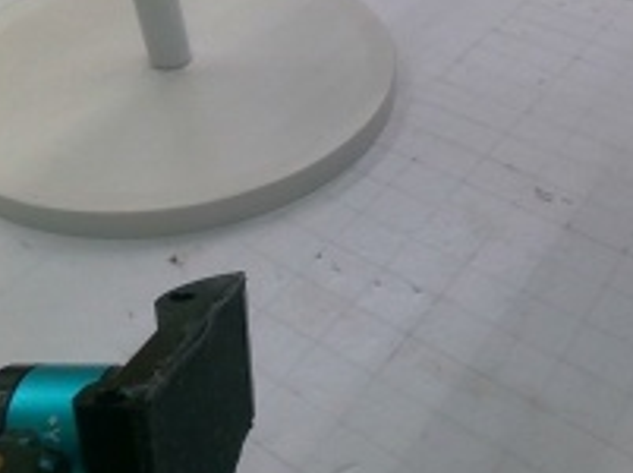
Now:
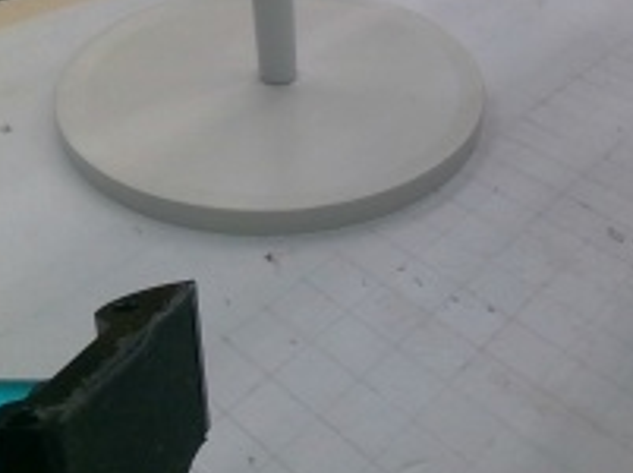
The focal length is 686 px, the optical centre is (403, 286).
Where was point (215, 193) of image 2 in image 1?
[107, 196]
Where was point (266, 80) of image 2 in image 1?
[156, 66]
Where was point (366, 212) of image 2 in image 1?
[276, 199]
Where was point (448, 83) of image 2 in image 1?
[355, 49]
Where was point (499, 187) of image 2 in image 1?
[417, 156]
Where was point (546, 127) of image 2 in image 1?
[463, 87]
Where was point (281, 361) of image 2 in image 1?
hidden
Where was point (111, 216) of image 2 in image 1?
out of view
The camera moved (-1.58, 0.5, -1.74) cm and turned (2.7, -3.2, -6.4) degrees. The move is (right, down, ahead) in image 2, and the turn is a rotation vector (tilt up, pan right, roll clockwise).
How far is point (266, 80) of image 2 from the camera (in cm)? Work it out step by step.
Match in image 1: (156, 66)
Lens distortion: small
Corrected for the turn = (156, 66) rotated by (-2.7, 3.2, 6.4) degrees = (225, 81)
Parallax in x = 225 - 266 = -41 px
Pixels from centre = 225 - 403 = -178 px
Depth = (focal length × move right - pixels from centre × move ahead) / parallax = (686 × (-1.58) - (-178) × (-1.74)) / (-41) = (-1083.88 - 309.72) / (-41) = -1393.6 / (-41) = 34.0 cm
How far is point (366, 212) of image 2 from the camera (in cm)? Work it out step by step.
Match in image 1: (276, 199)
Lens distortion: small
Corrected for the turn = (276, 199) rotated by (-2.7, 3.2, 6.4) degrees = (324, 221)
Parallax in x = 324 - 366 = -42 px
Pixels from centre = 324 - 403 = -79 px
Depth = (focal length × move right - pixels from centre × move ahead) / parallax = (686 × (-1.58) - (-79) × (-1.74)) / (-42) = (-1083.88 - 137.46) / (-42) = -1221.34 / (-42) = 29.1 cm
